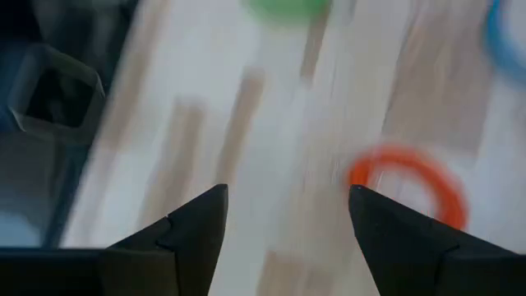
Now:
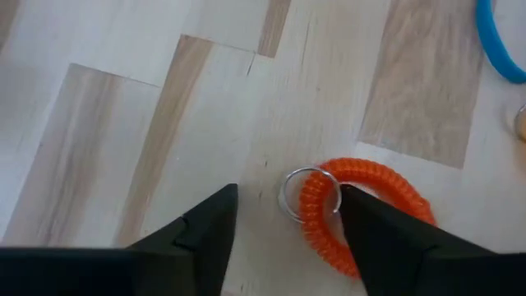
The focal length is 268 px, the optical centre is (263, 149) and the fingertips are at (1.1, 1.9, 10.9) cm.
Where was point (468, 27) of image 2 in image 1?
[481, 48]
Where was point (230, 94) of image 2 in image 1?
[279, 112]
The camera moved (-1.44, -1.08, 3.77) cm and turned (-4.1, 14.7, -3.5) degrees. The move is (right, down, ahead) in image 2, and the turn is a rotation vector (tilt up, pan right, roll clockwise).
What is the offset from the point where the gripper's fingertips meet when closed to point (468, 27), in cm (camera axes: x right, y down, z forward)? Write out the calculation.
Match in image 1: (481, 48)
Lens distortion: small
With the camera's turn undone = (481, 48) rotated by (4.1, -14.7, 3.5) degrees = (394, 53)
Shift in x = 394 - 468 = -74 px
Pixels from centre = 394 - 263 = 131 px
Depth = (focal length × move right - pixels from centre × move ahead) / shift = (268 × (-1.44) - 131 × 3.77) / (-74) = (-385.92 - 493.87) / (-74) = -879.79 / (-74) = 11.9 cm
Right of the camera = (x - centre x) × depth / focal length = (468 - 263) × 11.9 / 268 = 9.1 cm
Down from the camera = (y - centre y) × depth / focal length = (27 - 149) × 11.9 / 268 = -5.4 cm
From the fingertips = (right, down, depth) - fingertips = (9.1, -5.4, 11.9) - (1.1, 1.9, 10.9) = (8.0, -7.3, 1.0) cm
Between the fingers? no
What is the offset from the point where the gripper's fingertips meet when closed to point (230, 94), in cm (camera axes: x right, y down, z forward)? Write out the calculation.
Match in image 1: (279, 112)
Lens distortion: small
With the camera's turn undone = (279, 112) rotated by (4.1, -14.7, 3.5) degrees = (212, 90)
Shift in x = 212 - 230 = -18 px
Pixels from centre = 212 - 263 = -51 px
Depth = (focal length × move right - pixels from centre × move ahead) / shift = (268 × (-1.44) - (-51) × 3.77) / (-18) = (-385.92 - (-192.27)) / (-18) = -193.65 / (-18) = 10.8 cm
Right of the camera = (x - centre x) × depth / focal length = (230 - 263) × 10.8 / 268 = -1.3 cm
Down from the camera = (y - centre y) × depth / focal length = (94 - 149) × 10.8 / 268 = -2.2 cm
From the fingertips = (right, down, depth) - fingertips = (-1.3, -2.2, 10.8) - (1.1, 1.9, 10.9) = (-2.4, -4.1, -0.1) cm
Between the fingers? no
